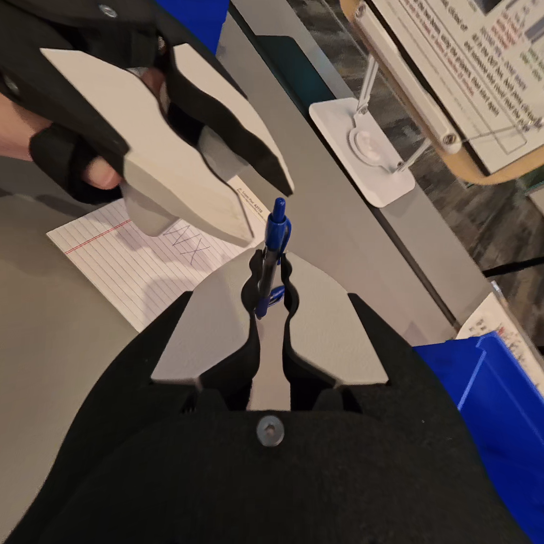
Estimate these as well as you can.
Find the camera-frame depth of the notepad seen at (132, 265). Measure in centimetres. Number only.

22.4

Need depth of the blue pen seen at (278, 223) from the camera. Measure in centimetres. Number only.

11.5

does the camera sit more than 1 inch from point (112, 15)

Yep.

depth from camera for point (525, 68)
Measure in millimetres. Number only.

229

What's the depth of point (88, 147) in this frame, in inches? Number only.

3.4

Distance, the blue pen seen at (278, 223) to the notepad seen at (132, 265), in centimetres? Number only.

17.8

